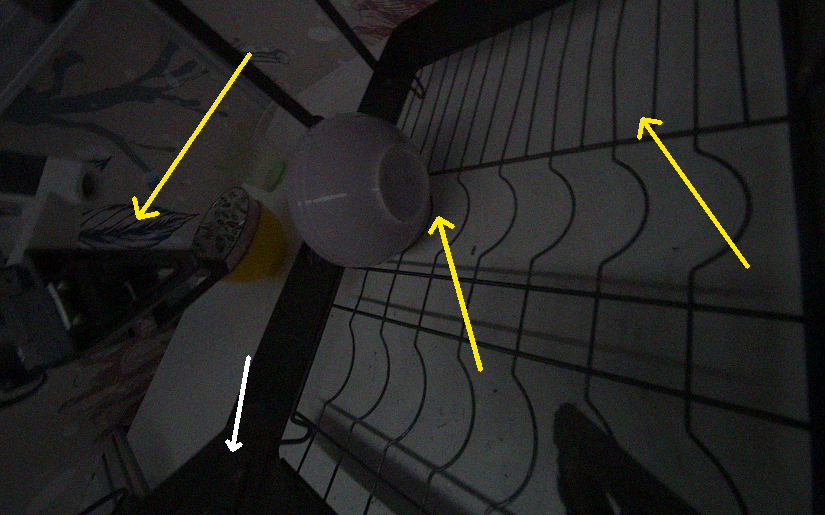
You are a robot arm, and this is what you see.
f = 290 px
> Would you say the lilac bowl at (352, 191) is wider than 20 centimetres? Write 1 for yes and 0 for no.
0
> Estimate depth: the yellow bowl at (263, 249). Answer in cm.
37.0
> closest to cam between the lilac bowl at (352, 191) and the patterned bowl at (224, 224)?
lilac bowl
